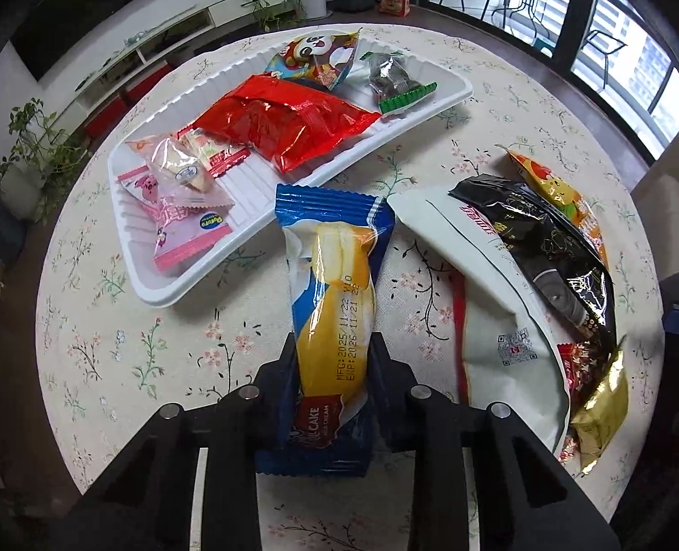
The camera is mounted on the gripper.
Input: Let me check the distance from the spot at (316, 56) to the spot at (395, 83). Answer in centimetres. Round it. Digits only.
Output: 6
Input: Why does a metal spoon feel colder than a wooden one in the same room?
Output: Metal conducts heat away from your hand faster than wood does, so it feels colder even at the same temperature.
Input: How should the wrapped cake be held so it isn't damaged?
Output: Grip it gently around the middle, because squeezing hard could crush the soft cake inside the wrapper.
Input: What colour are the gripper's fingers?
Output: The gripper's fingers are black.
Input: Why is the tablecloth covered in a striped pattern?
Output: It isn't striped; it has a floral pattern.
